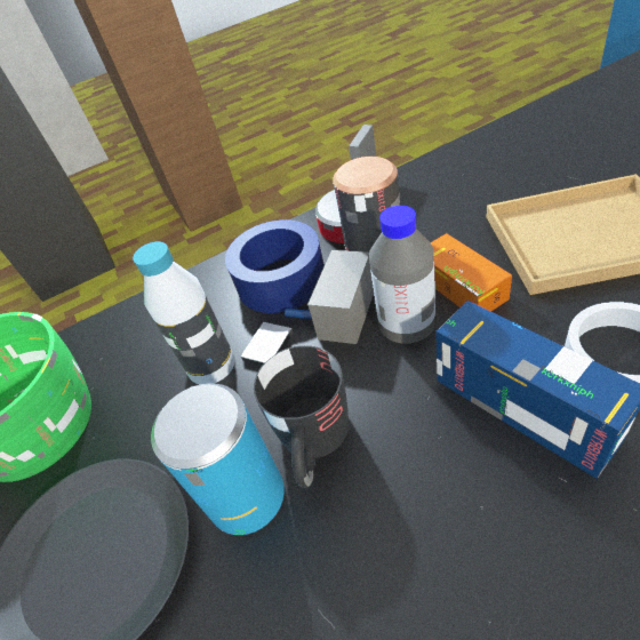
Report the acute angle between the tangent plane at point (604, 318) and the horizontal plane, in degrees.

90°

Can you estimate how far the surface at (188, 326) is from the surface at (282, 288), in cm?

12.6 centimetres

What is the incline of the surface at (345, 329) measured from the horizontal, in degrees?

90°

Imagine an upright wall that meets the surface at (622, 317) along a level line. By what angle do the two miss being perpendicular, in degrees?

90°

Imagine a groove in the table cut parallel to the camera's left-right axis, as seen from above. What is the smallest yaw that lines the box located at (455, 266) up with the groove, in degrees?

58°

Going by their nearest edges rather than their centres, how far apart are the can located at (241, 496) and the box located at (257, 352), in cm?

10.2 centimetres

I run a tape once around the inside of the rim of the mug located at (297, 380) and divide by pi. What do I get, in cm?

7.1 centimetres

